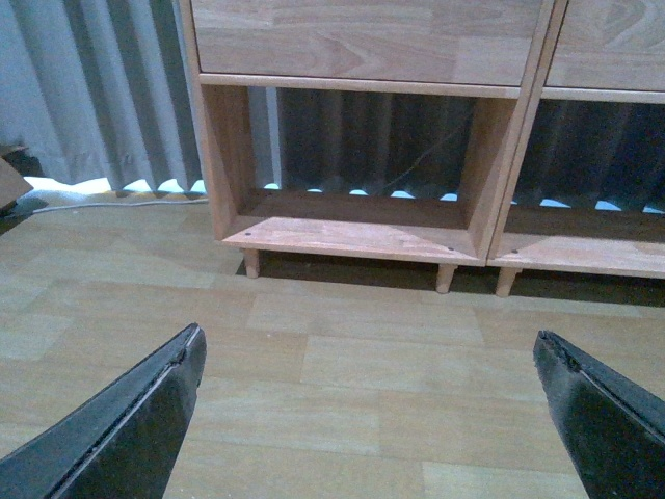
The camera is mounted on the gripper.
(1) Which of the point at (x=644, y=356) or the point at (x=533, y=105) is the shorter distance from the camera? Tell me briefly.
Solution: Looks like the point at (x=533, y=105).
(2) Compute the depth of the wooden floor at (x=343, y=416) in camera coordinates. Tell me briefly.
Solution: Around 27.2 inches.
(3) How far is the point at (x=497, y=270) from me, looking through this camera? Tell me briefly.
Solution: Close to 40.9 inches.
